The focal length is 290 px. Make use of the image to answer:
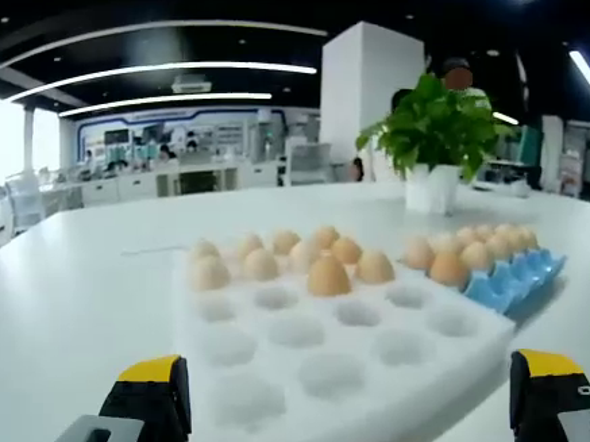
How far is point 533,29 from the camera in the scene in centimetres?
199.8

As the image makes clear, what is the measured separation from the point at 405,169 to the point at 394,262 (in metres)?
0.389

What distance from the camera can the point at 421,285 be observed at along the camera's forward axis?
0.246 metres

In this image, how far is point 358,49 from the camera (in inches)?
119.04

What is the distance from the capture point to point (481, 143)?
21.82 inches

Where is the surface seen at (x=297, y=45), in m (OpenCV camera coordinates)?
(-0.064, -2.762, 3.935)

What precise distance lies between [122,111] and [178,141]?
1.476 m

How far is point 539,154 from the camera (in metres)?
1.243

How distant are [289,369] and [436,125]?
0.592 meters

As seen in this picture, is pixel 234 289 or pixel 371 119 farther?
pixel 371 119

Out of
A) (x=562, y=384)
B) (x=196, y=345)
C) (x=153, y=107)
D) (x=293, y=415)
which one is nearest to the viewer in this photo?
(x=562, y=384)

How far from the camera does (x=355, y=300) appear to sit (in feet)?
0.762

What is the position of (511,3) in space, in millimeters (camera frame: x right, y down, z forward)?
(2205, -2458, 1757)

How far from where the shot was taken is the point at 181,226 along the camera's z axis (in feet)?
1.981

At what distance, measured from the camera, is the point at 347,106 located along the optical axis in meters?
3.405

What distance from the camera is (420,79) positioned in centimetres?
58.3

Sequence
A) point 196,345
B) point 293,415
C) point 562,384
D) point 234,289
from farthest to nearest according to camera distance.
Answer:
point 234,289 > point 196,345 > point 293,415 > point 562,384

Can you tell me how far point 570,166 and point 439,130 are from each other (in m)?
5.812

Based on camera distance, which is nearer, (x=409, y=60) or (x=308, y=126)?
(x=409, y=60)

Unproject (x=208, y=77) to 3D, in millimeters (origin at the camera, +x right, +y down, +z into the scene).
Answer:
(-1911, -2941, 5287)

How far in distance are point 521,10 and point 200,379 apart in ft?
12.788

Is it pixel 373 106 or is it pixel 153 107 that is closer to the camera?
pixel 373 106

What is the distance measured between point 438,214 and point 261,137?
9.505ft
